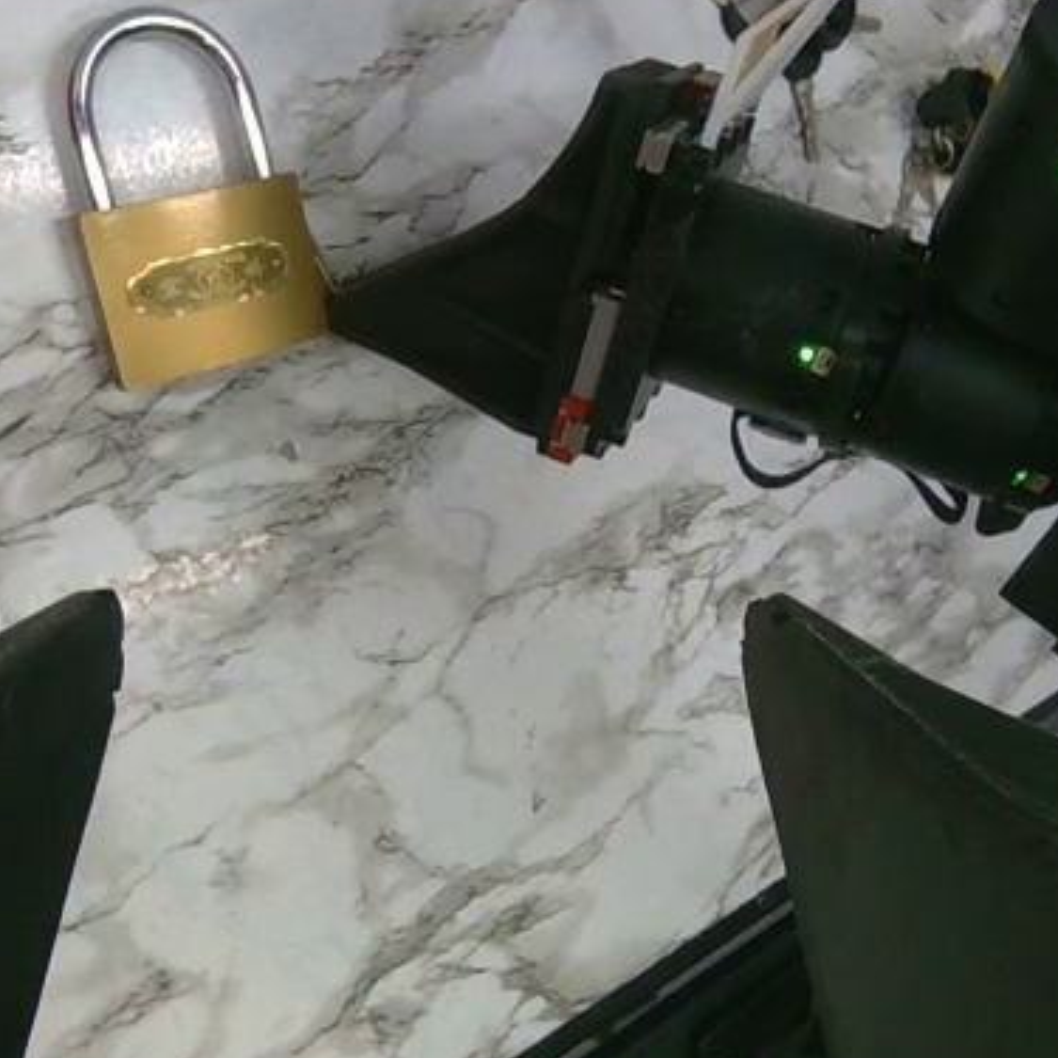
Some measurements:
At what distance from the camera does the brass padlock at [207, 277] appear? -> 12.4 in.
